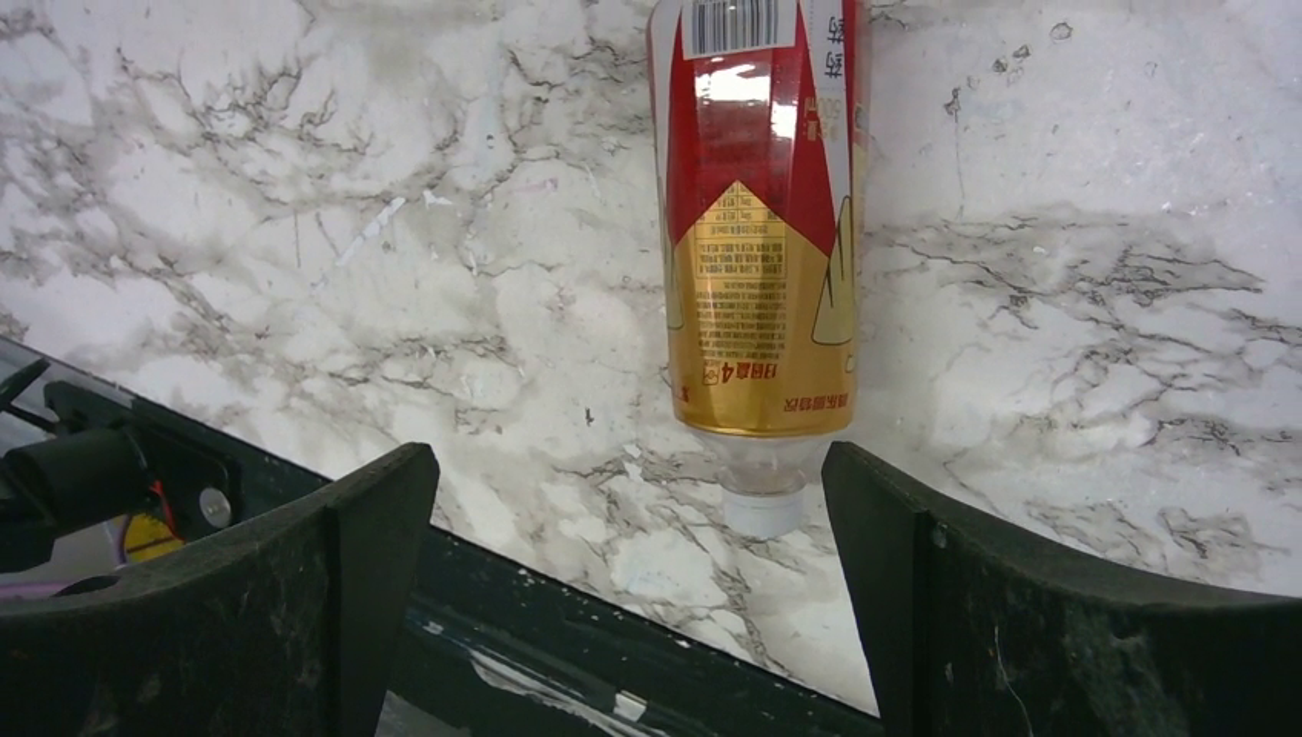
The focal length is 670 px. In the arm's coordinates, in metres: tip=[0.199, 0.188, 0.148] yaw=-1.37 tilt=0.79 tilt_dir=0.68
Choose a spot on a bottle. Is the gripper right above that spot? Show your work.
Bottle: pixel (757, 62)
Going straight down, the gripper lands at: (725, 390)
Error right in the picture ≈ 0.009 m
Error up in the picture ≈ 0.095 m
Picture right, in the arm's axes = (cos(yaw), sin(yaw)) = (cos(-1.37), sin(-1.37)) = (0.199, -0.980)
Picture up, in the arm's axes = (-sin(yaw), cos(yaw)) = (0.980, 0.199)
Move = error right × picture right + error up × picture up = 0.009 × (0.199, -0.980) + 0.095 × (0.980, 0.199) = (0.095, 0.010) m
New position = tip + move = (0.199, 0.188) + (0.095, 0.010) = (0.294, 0.198) m
Length of the move = √(0.095² + 0.010²) = 0.096 m
Lined up (within 0.02 m)? 0.096 ≥ 0.02, so no
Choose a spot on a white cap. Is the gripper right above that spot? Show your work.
White cap: pixel (762, 518)
Going straight down, the gripper lands at: (725, 390)
Error right in the picture ≈ 0.008 m
Error up in the picture ≈ -0.052 m
Picture right, in the arm's axes = (cos(yaw), sin(yaw)) = (cos(-1.37), sin(-1.37)) = (0.199, -0.980)
Picture up, in the arm's axes = (-sin(yaw), cos(yaw)) = (0.980, 0.199)
Move = error right × picture right + error up × picture up = 0.008 × (0.199, -0.980) + (-0.052) × (0.980, 0.199) = (-0.049, -0.018) m
New position = tip + move = (0.199, 0.188) + (-0.049, -0.018) = (0.150, 0.170) m
Length of the move = √((-0.049)² + (-0.018)²) = 0.052 m
Lined up (within 0.02 m)? 0.052 ≥ 0.02, so no
